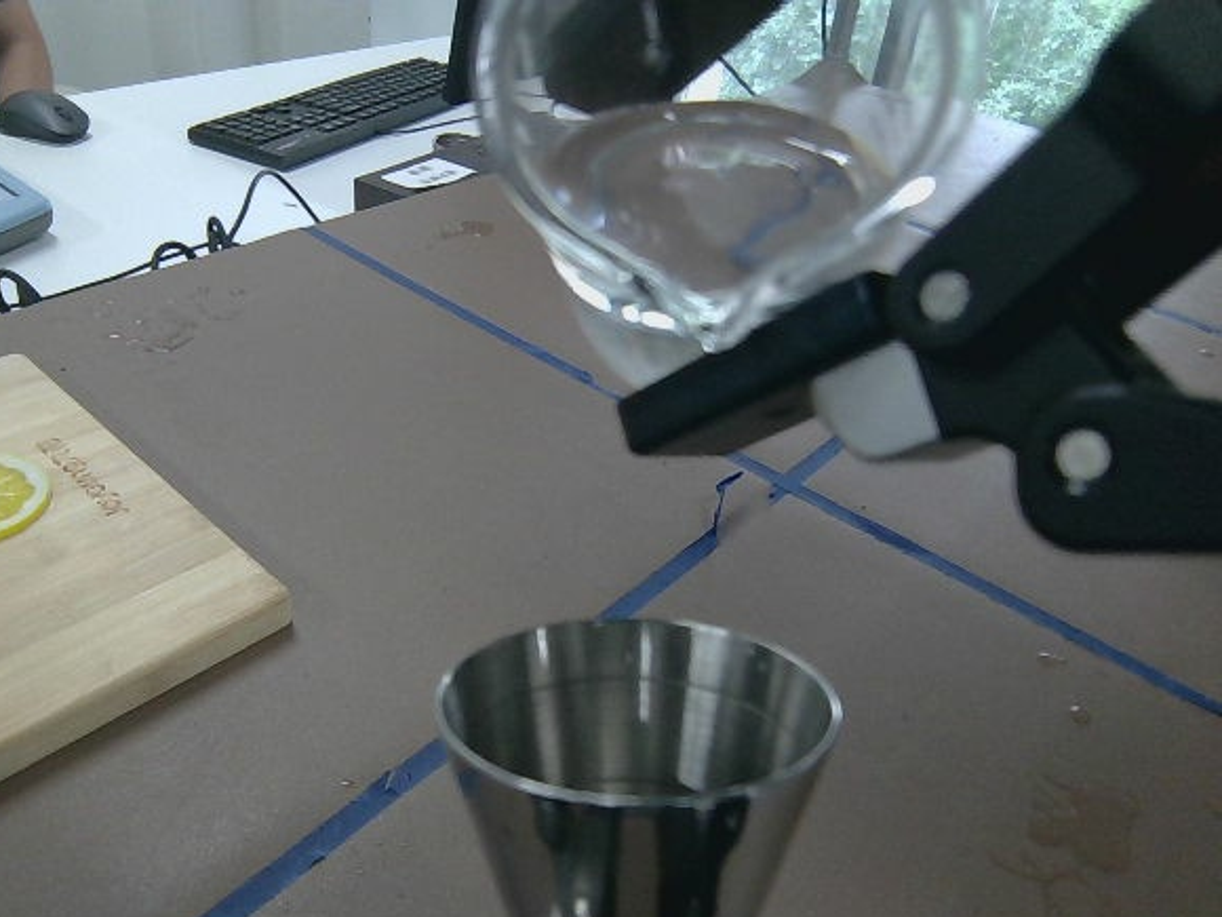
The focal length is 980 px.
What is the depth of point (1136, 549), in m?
0.091
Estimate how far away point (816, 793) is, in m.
0.347
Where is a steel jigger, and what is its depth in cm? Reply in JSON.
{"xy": [637, 812], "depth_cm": 10.8}
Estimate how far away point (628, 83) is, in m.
0.120
